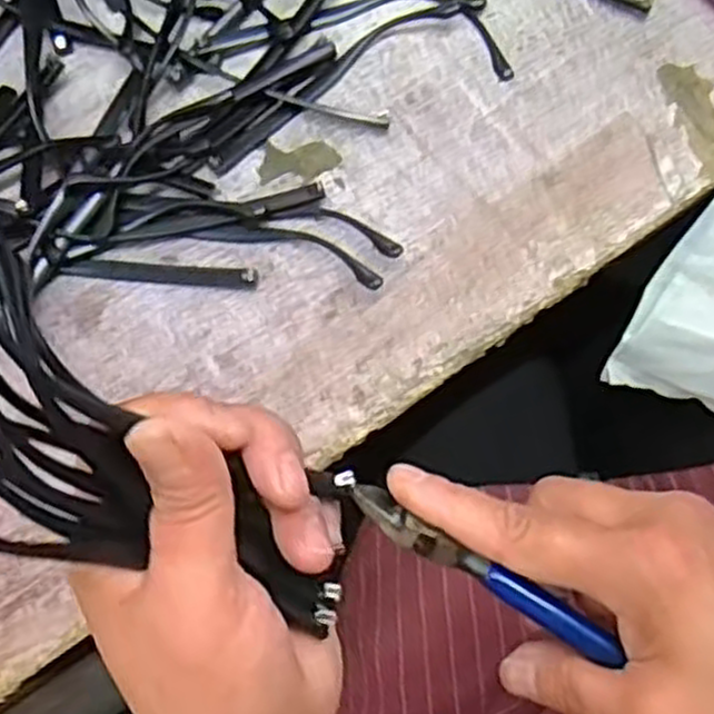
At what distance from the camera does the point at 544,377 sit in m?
0.480

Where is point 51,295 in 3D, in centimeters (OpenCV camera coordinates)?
(-13.2, -2.8, 38.4)

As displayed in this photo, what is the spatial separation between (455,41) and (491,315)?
0.138 metres

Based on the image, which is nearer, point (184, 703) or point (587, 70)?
point (184, 703)

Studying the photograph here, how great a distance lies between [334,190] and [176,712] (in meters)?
0.235

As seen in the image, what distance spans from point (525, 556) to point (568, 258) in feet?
0.571

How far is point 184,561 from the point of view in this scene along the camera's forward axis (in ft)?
0.728

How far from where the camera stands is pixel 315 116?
39.9cm

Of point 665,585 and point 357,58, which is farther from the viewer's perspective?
point 357,58

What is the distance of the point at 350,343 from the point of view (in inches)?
14.81

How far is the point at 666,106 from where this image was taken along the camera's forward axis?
1.312 ft

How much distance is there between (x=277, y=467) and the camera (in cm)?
24.2

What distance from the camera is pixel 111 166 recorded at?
1.244ft

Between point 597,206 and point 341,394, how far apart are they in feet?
0.478

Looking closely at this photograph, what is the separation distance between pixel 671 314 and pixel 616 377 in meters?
0.045

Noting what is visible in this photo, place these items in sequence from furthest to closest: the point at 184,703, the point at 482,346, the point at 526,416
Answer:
the point at 526,416 → the point at 482,346 → the point at 184,703

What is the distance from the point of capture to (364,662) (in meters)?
0.427

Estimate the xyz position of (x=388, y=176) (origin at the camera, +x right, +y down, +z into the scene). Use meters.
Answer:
(0.015, -0.083, 0.393)

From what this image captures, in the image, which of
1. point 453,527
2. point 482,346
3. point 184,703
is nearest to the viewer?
point 184,703

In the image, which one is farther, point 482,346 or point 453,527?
point 482,346

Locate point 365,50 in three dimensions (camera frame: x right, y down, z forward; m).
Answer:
(0.004, -0.147, 0.406)

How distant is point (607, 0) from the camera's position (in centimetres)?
41.2

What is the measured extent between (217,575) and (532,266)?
0.711ft
